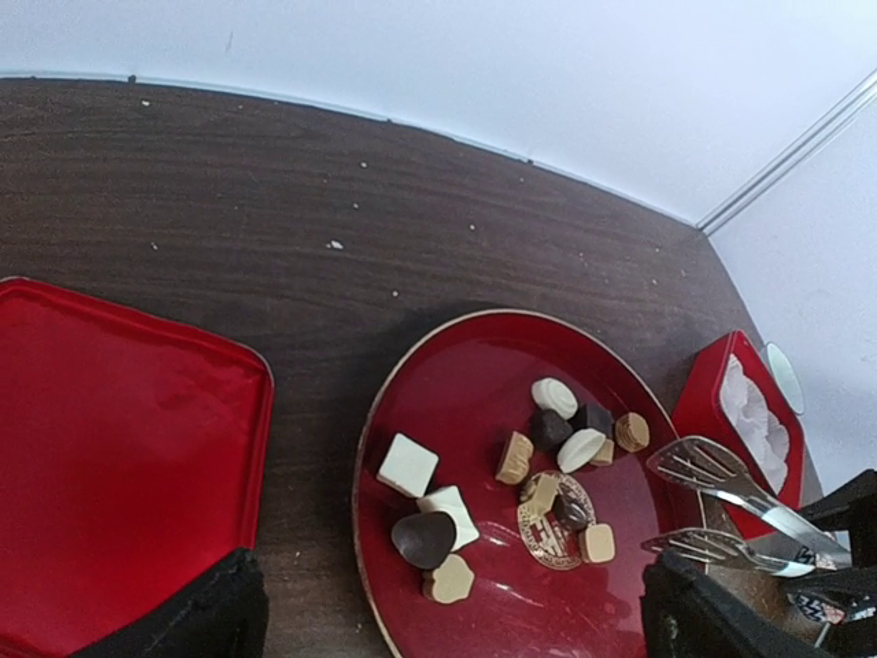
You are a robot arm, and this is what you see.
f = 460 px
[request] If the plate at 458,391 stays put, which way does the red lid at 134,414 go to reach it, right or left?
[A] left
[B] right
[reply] [B]
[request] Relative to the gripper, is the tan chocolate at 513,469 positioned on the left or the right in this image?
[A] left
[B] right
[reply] [B]
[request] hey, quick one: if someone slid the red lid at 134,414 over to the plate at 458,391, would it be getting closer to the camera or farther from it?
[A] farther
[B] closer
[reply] [A]
